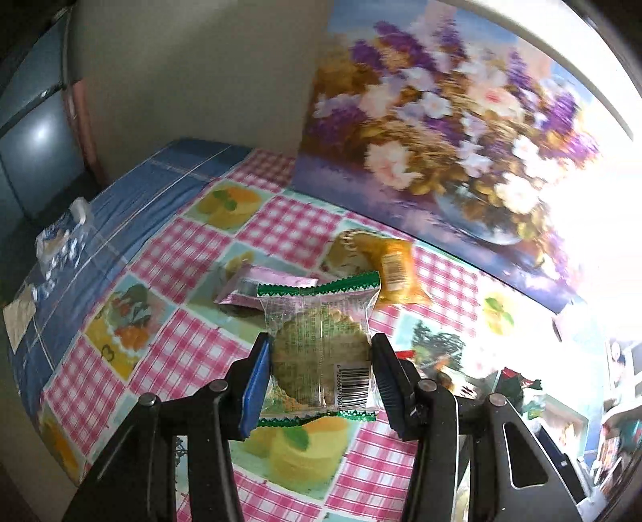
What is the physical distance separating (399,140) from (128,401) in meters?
0.483

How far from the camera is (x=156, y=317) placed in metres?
0.252

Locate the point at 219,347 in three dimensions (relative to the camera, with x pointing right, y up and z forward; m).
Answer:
(-0.110, -0.078, 0.244)

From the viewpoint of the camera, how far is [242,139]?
1.629 feet

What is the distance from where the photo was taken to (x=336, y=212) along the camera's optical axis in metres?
0.391

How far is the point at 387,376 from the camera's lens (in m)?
0.086

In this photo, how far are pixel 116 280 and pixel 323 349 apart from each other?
342mm

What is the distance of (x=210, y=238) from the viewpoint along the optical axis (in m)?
0.332

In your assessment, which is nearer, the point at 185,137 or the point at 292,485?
the point at 292,485

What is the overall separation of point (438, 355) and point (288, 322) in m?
0.230

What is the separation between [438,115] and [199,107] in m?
0.564

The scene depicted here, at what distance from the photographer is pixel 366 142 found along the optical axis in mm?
322

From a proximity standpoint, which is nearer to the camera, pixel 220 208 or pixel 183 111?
pixel 220 208

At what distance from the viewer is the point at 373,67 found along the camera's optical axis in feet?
0.818

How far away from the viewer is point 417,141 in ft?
0.960

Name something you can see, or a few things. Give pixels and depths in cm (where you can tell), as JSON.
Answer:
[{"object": "orange packet", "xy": [395, 267], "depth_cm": 27.5}, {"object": "clear green-edged cookie packet", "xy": [321, 345]}, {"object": "pink snack packet", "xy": [242, 289], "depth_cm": 25.4}, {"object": "checked tablecloth", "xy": [289, 229], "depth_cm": 35.7}]

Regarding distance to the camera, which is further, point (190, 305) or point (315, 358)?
point (190, 305)

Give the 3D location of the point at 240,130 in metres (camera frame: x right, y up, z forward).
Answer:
(-0.186, 0.341, 0.483)
